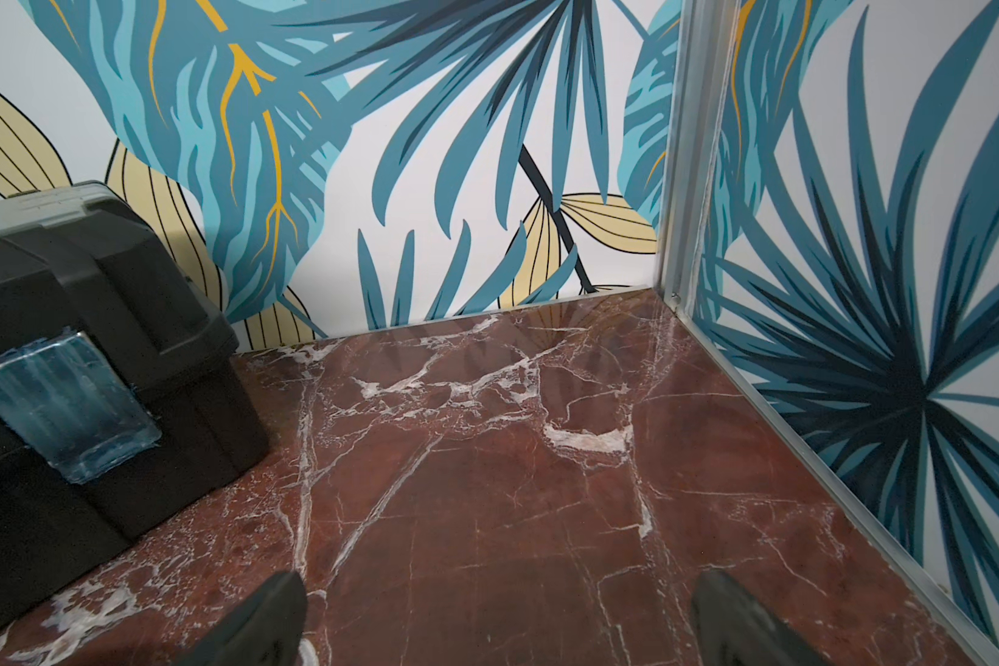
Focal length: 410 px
(1) fingers to the black toolbox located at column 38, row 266 how far
(in cm)
Solution: Distance is 26.9 cm.
